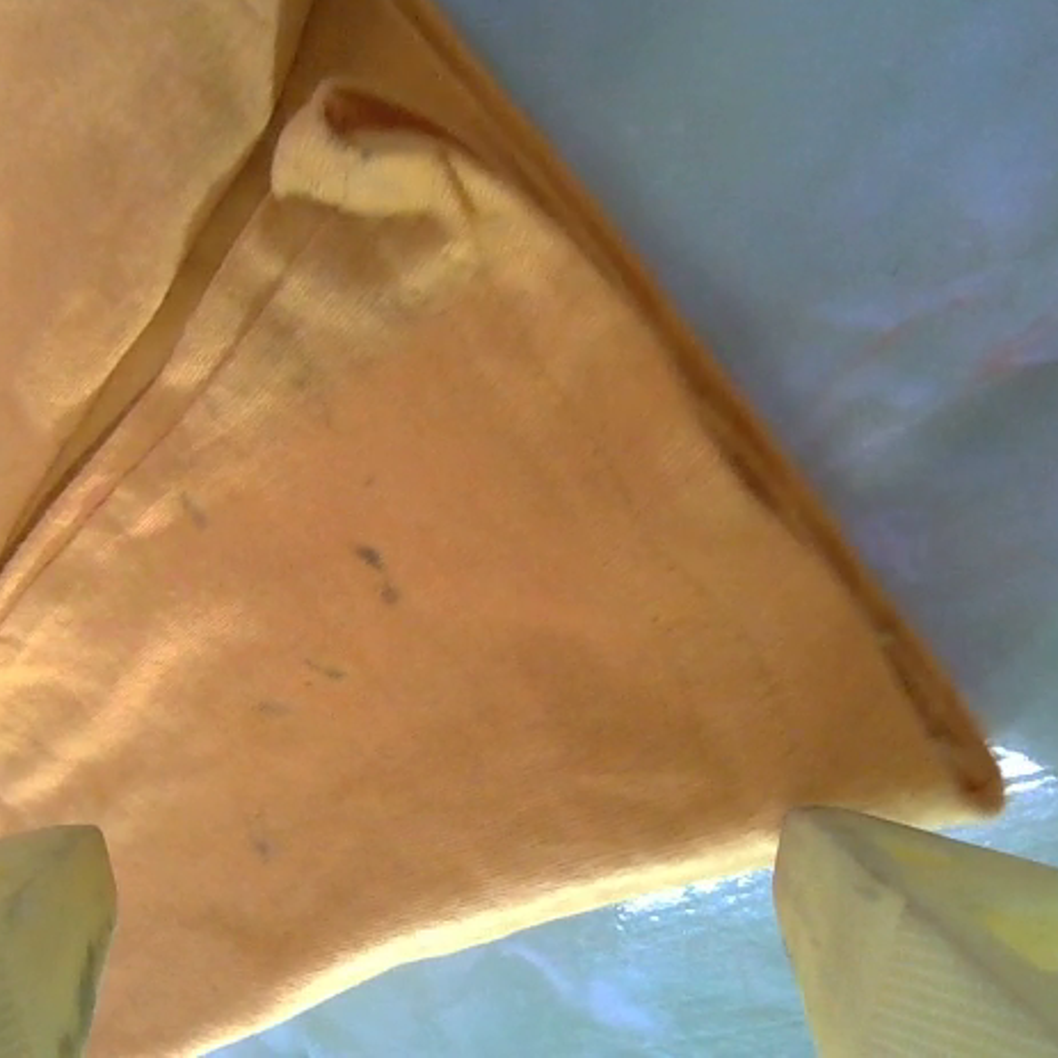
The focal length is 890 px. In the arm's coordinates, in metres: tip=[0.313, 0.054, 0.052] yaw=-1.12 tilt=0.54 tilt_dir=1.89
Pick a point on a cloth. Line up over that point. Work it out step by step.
Cloth: pixel (433, 624)
Spot straight below the gripper: (576, 691)
Offset right in the image ≈ -0.022 m
Offset up in the image ≈ 0.004 m
Image right, in the arm's axes = (cos(yaw), sin(yaw)) = (cos(-1.12), sin(-1.12)) = (0.436, -0.900)
Image up, in the arm's axes = (-sin(yaw), cos(yaw)) = (0.900, 0.436)
Move = offset right × image right + offset up × image up = -0.022 × (0.436, -0.900) + 0.004 × (0.900, 0.436) = (-0.006, 0.022) m
Goal = tip + move = (0.313, 0.054) + (-0.006, 0.022) = (0.307, 0.076) m
Length of the move = √((-0.006)² + 0.022²) = 0.023 m
Lined up to begin with (within 0.02 m)? 0.023 ≥ 0.02, so no
